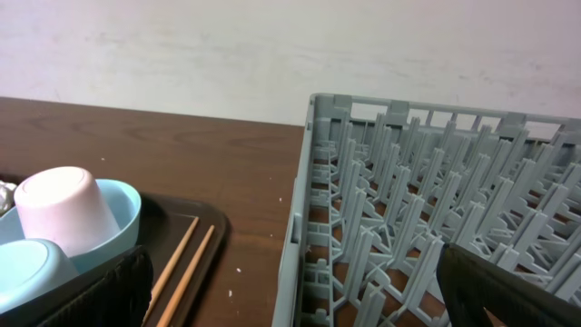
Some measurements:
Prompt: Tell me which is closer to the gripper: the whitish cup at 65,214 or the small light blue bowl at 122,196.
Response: The whitish cup

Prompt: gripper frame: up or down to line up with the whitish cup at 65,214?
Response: Down

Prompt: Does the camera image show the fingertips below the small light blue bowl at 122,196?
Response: Yes

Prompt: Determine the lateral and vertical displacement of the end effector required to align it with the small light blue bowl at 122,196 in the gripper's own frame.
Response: Left by 17.7 cm, down by 9.1 cm

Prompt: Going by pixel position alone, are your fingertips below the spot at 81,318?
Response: No

